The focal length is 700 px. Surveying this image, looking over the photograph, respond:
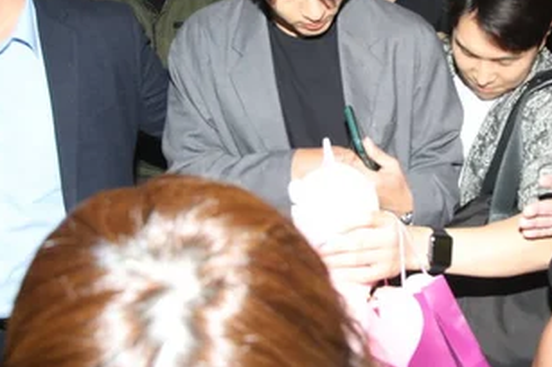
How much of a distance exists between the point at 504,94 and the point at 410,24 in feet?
1.02

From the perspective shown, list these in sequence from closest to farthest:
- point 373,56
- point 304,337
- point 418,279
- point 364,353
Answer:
1. point 304,337
2. point 364,353
3. point 418,279
4. point 373,56

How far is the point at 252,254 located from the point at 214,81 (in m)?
1.03

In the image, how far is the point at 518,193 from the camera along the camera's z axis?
1572 mm

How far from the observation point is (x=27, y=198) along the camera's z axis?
74.6 inches

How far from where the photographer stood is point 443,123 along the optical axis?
5.56ft

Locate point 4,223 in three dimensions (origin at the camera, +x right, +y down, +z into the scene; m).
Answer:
(-0.68, 0.10, 1.89)

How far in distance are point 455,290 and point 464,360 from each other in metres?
0.35

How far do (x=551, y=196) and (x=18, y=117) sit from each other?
1.33m

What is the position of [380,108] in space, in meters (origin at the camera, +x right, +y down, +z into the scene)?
(0.25, -0.18, 1.68)

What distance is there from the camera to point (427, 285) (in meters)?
1.35

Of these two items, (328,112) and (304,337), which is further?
(328,112)

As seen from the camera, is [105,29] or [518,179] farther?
[105,29]

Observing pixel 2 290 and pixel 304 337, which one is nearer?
pixel 304 337

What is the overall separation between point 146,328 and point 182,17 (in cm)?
314

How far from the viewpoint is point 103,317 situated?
690 millimetres

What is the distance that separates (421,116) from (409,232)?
386mm

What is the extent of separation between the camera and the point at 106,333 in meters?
0.68

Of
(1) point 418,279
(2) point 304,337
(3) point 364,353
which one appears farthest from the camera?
(1) point 418,279

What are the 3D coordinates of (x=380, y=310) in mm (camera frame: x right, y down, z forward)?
(199, 238, 1342)

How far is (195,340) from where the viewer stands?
0.68m

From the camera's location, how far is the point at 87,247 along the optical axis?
0.74m

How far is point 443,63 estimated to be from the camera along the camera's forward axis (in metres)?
1.72
